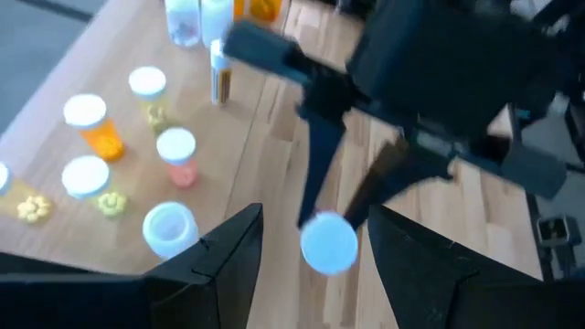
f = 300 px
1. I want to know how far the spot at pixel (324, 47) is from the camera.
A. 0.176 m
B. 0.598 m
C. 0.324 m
B
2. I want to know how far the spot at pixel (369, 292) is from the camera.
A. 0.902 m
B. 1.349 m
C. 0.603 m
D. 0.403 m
D
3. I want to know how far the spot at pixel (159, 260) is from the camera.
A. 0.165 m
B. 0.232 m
B
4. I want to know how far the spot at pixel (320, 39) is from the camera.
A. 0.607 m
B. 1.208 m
A
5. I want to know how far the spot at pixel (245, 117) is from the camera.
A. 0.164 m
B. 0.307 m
B
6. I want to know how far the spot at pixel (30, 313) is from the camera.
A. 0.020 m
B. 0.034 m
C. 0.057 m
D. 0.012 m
B
